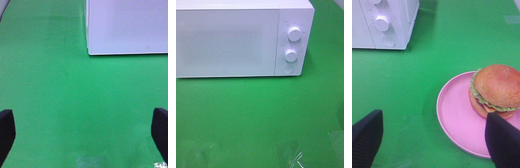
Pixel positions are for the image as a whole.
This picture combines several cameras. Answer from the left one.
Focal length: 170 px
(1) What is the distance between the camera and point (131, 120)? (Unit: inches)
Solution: 15.1 in
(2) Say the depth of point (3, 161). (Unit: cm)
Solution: 10.8 cm
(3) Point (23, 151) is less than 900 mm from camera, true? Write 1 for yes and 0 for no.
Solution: 1
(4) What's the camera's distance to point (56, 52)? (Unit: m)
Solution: 0.542 m
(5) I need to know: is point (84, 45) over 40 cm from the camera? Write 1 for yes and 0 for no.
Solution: 1
